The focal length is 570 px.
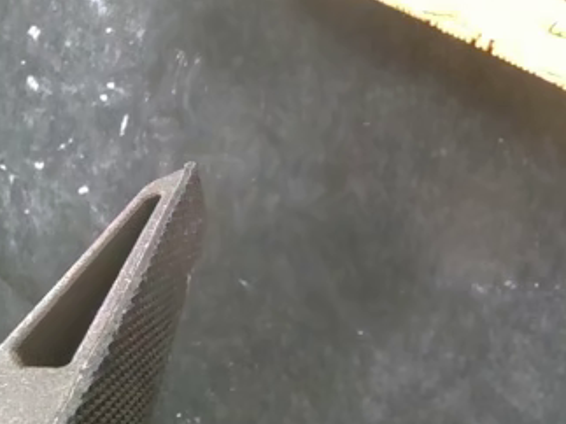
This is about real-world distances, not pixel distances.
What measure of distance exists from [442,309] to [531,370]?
4.2cm

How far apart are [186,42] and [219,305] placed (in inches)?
5.23

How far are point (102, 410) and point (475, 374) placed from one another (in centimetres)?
17.2

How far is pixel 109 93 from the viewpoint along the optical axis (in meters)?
0.32

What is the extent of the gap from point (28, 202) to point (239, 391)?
0.529ft

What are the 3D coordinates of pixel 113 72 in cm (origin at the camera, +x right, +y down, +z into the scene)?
(-8.8, -7.4, 31.7)

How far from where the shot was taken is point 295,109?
267 mm

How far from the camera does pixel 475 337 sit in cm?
22.1

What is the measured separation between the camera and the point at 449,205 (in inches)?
9.08

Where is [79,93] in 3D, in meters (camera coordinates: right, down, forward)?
(-0.108, -0.064, 0.327)

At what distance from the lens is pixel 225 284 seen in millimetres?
274

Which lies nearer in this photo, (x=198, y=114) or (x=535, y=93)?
(x=535, y=93)

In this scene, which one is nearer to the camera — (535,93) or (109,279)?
(109,279)

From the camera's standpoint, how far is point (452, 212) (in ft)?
0.75

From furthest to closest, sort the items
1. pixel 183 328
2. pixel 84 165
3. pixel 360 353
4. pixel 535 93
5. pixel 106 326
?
1. pixel 84 165
2. pixel 183 328
3. pixel 360 353
4. pixel 535 93
5. pixel 106 326

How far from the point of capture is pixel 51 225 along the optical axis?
0.33 meters

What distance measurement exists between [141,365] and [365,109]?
0.18 m

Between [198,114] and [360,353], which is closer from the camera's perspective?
[360,353]

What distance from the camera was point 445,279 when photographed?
22.8cm

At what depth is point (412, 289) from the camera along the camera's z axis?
234mm

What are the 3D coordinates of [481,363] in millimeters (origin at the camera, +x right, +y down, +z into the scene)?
(80, 61, 219)

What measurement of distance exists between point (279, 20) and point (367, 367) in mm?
166

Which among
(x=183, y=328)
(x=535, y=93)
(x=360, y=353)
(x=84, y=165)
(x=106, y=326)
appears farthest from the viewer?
(x=84, y=165)
